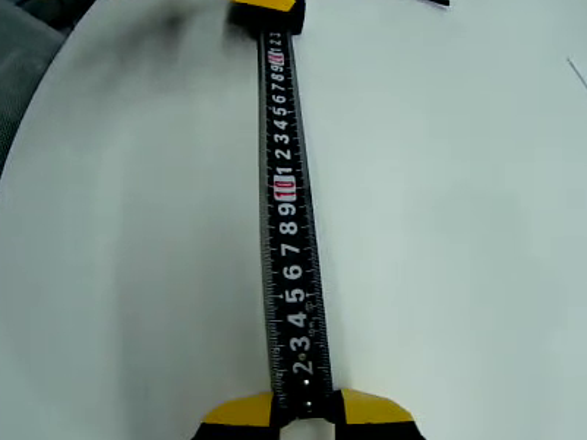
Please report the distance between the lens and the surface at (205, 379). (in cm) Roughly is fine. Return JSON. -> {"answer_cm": 12}
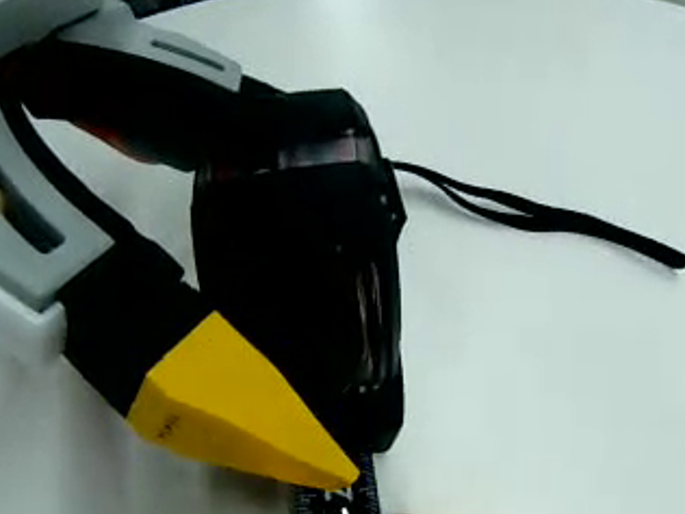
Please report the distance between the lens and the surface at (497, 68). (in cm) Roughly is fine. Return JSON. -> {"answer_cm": 27}
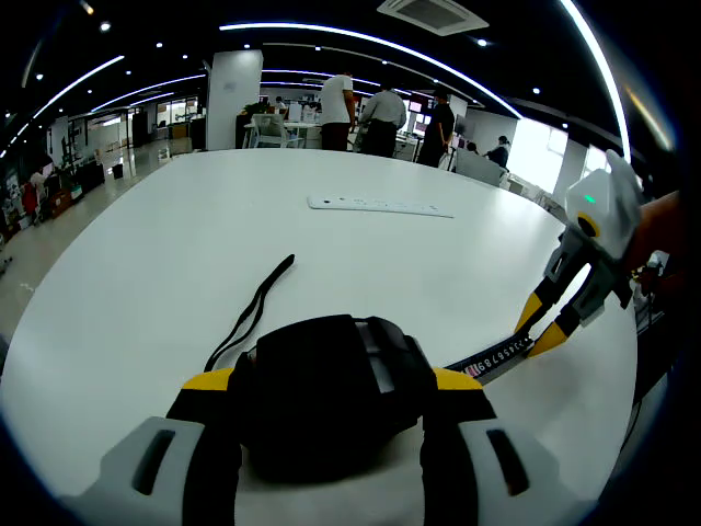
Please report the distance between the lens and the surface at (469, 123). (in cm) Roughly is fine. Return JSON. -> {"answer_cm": 372}
